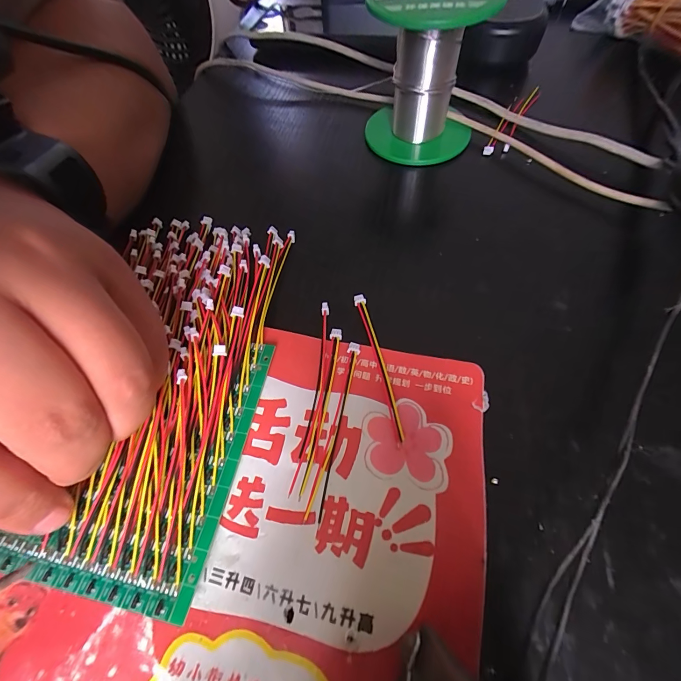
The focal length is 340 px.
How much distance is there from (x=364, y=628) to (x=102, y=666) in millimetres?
81

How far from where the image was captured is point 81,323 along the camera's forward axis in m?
0.09

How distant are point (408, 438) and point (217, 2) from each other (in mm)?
511

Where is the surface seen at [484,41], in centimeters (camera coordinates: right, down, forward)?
(10.0, -20.9, 23.4)

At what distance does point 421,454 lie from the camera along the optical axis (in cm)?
12.9

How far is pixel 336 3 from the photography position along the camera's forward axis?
0.30 m

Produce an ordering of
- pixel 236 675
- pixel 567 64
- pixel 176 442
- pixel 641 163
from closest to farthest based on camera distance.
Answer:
pixel 236 675, pixel 176 442, pixel 641 163, pixel 567 64

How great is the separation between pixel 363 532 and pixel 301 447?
0.04m

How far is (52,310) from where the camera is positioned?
0.297 feet

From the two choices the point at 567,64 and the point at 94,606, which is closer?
the point at 94,606

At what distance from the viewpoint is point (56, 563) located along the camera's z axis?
0.12 meters

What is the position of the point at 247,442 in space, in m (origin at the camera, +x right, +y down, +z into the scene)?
(-0.037, 0.041, 0.134)

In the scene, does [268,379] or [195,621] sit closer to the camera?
[195,621]

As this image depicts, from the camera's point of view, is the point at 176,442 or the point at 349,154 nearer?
the point at 176,442

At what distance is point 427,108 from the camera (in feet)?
0.67

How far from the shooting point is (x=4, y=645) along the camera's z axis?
0.356 ft

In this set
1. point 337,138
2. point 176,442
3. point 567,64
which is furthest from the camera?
point 567,64

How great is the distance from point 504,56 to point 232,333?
27.6 cm

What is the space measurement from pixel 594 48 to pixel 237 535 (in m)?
0.42

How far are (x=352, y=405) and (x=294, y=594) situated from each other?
6.7cm

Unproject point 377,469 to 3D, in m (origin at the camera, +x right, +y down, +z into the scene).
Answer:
(0.014, 0.049, 0.127)

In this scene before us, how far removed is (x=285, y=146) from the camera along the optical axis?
27.6 cm

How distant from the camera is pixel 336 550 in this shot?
0.11 metres
